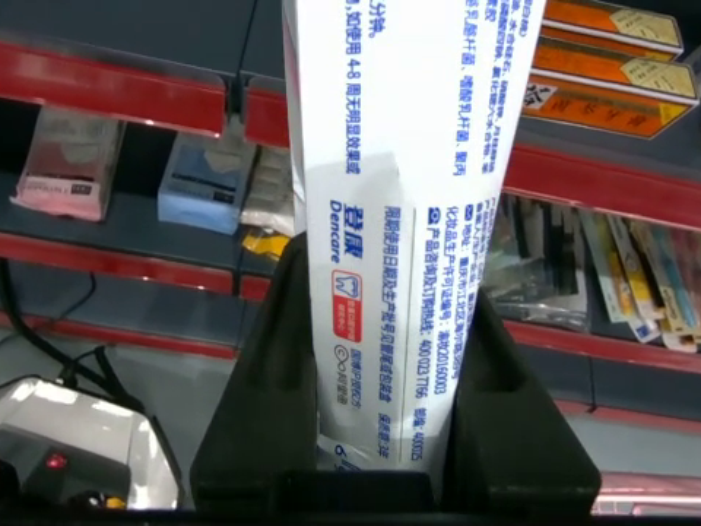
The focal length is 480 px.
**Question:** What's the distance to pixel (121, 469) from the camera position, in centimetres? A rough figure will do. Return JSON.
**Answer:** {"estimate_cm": 83}

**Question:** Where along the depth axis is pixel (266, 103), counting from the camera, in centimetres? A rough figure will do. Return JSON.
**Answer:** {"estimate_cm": 33}

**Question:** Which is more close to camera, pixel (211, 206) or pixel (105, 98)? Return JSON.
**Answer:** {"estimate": "pixel (105, 98)"}

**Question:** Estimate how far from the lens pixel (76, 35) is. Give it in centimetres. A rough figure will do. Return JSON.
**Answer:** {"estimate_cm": 31}

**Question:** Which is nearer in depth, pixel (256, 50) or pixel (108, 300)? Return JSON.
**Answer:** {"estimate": "pixel (256, 50)"}

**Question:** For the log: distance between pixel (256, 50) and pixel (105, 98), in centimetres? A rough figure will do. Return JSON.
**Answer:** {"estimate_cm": 11}

